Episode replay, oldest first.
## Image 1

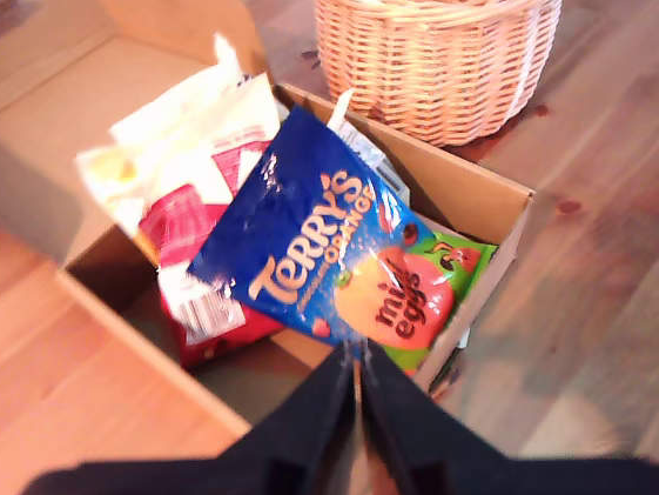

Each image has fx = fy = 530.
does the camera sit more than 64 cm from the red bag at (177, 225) No
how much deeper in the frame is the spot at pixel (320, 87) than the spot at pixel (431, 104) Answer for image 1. 10.3 cm
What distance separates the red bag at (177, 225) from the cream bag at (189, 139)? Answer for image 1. 5.3 cm
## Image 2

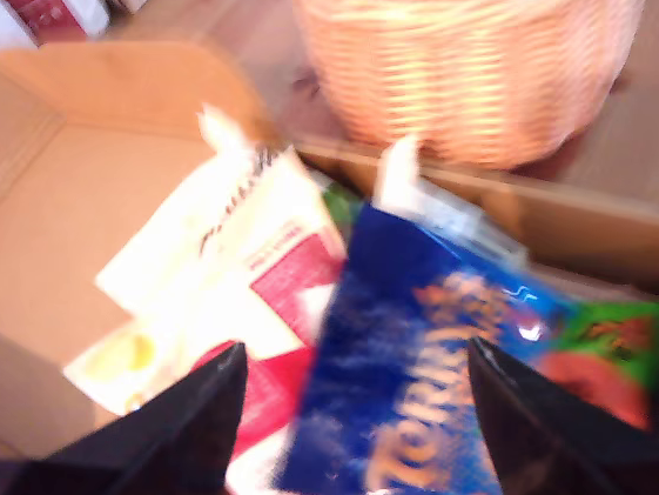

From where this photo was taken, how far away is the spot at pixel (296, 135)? 38.2 cm
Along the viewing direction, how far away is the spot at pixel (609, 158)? 31.3 cm
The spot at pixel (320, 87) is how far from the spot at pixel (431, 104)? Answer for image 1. 13.8 cm
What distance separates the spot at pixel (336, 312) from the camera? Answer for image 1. 29.0 cm
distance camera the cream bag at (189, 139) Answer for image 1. 31.8 cm
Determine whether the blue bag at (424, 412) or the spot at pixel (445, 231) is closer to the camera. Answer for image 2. The blue bag at (424, 412)
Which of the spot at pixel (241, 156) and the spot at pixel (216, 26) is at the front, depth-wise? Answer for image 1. The spot at pixel (241, 156)
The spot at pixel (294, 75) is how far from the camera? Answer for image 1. 49.4 cm
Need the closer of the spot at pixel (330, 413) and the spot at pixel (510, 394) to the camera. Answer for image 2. The spot at pixel (510, 394)
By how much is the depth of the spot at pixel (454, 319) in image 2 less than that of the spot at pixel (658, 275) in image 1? 14.1 cm
